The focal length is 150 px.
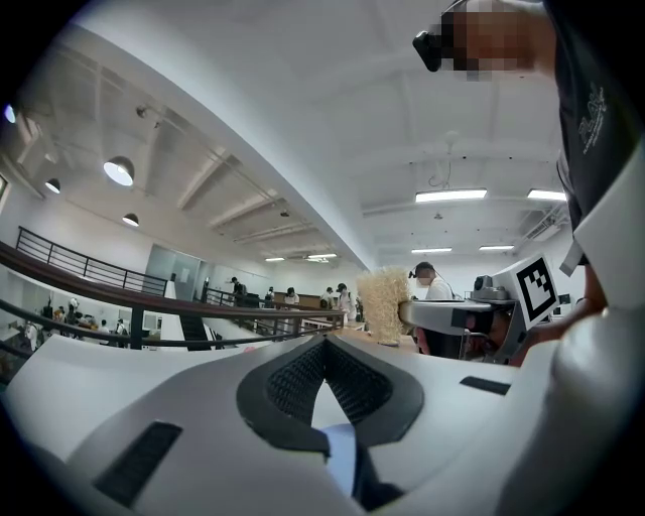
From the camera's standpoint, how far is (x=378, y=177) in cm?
290.8

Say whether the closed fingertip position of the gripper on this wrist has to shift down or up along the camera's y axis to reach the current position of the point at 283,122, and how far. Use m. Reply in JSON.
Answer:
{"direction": "up", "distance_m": 1.585}

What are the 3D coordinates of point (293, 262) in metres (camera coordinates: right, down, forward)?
(-1.302, 0.024, 6.923)

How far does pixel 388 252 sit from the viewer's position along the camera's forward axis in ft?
20.095

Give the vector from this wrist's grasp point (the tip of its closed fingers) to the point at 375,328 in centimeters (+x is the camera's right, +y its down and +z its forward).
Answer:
(6.1, 3.2, 7.2)

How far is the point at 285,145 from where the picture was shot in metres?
1.344

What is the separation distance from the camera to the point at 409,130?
1.813 meters

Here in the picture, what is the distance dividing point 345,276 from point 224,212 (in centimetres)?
530.0

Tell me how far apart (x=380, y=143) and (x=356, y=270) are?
4765 mm

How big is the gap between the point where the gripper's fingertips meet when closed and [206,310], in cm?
94.5

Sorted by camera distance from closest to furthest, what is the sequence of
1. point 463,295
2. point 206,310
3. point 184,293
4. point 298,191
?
point 206,310
point 298,191
point 463,295
point 184,293

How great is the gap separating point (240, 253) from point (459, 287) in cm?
911.2

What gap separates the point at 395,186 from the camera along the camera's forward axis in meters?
3.046

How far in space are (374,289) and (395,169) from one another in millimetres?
3398

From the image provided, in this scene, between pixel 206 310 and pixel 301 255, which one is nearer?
pixel 206 310

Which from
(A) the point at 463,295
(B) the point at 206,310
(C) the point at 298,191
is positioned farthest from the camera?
(A) the point at 463,295

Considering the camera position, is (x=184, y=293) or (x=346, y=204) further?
(x=184, y=293)

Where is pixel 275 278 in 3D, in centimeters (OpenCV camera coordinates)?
(-214.3, 76.9, 684.1)

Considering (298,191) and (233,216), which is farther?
(233,216)

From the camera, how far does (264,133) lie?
1082mm

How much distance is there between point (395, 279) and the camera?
0.183m

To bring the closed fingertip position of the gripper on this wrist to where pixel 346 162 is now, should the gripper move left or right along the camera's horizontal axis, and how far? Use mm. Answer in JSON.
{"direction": "right", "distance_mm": 464}

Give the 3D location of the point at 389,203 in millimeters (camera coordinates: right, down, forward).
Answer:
(1729, -1518, 3588)

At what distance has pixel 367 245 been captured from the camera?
428.8cm

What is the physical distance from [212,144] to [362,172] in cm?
315.2

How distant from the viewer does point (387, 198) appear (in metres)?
3.431

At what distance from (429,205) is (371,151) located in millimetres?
2030
